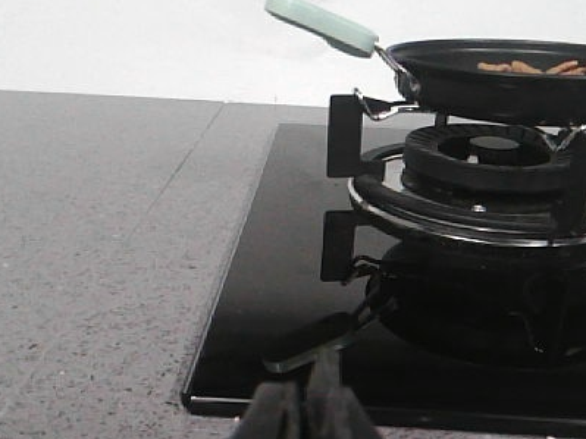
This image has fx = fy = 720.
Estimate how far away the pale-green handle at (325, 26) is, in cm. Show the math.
Actual size ≈ 6.4 cm
Endpoints: (266, 0), (376, 49)
Apparent size = √((376 - 266)² + (49 - 0)²) = 120 px
Distance = focal length × actual size / apparent size = 720 × 6.4 / 120 = 38.4 cm
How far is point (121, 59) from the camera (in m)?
0.702
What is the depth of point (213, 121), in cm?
64.4
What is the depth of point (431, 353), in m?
0.284
